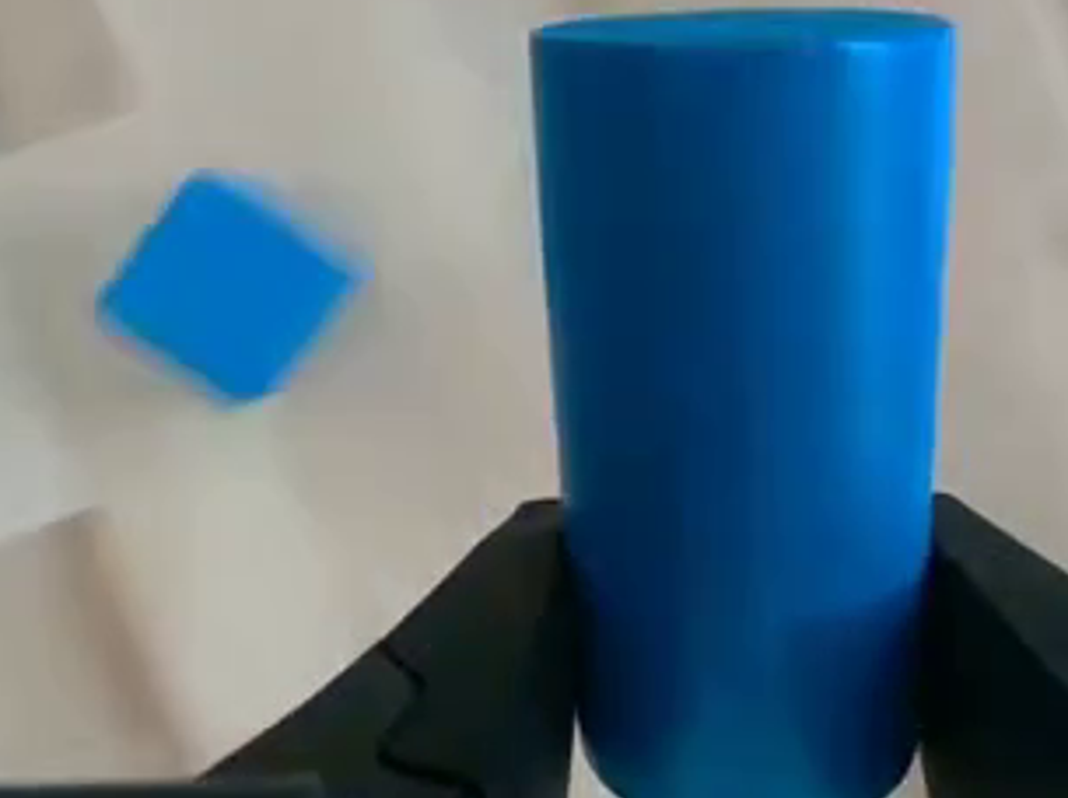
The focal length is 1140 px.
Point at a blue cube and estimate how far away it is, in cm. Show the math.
Pixel: (225, 278)
Edges: (148, 228), (313, 352)
Size in pixels = sqrt((313 - 148)^2 + (352 - 228)^2) = 206 px
True size ≈ 3.7 cm
Distance = focal length * true size / size in pixels = 1140 * 3.7 / 206 = 20.5 cm
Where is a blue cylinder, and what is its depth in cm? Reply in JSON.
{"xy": [747, 386], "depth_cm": 7.5}
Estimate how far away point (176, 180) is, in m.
0.222
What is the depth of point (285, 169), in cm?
22.3
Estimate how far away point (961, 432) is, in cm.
23.6
